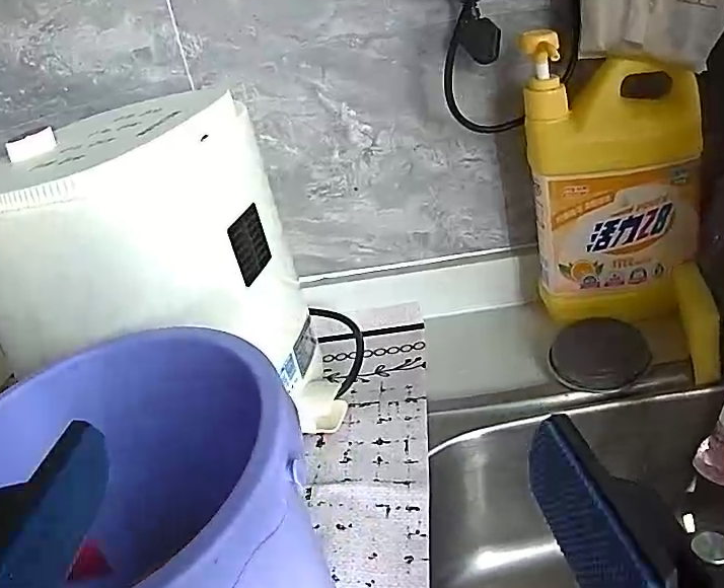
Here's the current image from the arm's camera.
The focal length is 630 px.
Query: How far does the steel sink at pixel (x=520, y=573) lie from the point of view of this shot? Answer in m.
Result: About 0.446 meters from the camera.
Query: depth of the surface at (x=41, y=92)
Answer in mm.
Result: About 503 millimeters from the camera.
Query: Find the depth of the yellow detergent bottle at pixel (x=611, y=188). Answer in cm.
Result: It's about 43.6 centimeters away.
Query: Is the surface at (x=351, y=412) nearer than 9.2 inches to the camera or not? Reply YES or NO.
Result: NO
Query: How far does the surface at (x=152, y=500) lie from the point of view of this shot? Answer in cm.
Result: Roughly 35.0 centimeters from the viewpoint.
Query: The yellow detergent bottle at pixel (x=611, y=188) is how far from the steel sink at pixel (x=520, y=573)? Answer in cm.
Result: About 30.3 centimeters.
